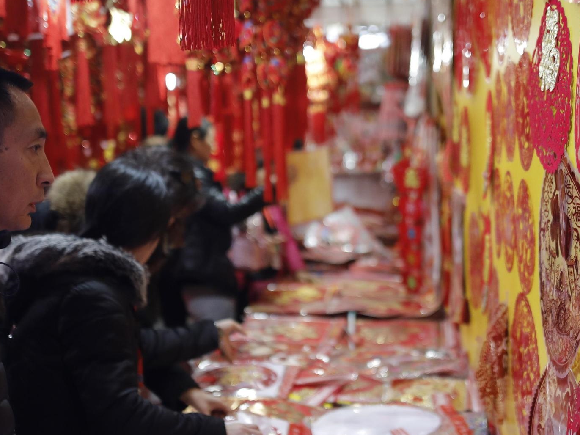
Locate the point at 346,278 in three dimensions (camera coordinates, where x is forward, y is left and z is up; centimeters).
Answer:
(531, -38, -41)

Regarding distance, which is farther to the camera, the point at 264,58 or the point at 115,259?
the point at 264,58

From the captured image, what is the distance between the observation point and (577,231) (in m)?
1.30

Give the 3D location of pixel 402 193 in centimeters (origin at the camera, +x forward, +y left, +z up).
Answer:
(550, -79, 17)

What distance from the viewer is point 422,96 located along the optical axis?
4748 mm

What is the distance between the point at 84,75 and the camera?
3781 millimetres

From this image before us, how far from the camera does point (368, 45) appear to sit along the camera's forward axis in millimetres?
9629

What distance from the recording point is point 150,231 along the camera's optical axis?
76.7 inches

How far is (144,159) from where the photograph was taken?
2.75 metres

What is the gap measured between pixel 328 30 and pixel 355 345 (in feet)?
26.3

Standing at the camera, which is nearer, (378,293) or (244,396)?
(244,396)

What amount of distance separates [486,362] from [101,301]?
104 centimetres

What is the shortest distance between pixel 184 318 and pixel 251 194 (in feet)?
2.38

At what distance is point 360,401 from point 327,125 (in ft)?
17.8

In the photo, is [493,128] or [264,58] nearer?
[493,128]

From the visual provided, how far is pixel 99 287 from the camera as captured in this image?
1751mm

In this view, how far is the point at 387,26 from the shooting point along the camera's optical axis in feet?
32.5

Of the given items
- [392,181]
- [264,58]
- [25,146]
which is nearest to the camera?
[25,146]

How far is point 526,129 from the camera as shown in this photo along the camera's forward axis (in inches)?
68.0

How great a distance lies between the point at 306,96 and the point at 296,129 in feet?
0.89

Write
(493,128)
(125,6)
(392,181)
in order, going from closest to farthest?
(493,128) → (125,6) → (392,181)

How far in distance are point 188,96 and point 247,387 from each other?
1731 mm

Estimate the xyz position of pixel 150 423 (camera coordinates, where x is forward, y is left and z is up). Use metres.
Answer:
(1.76, 0.30, -0.45)
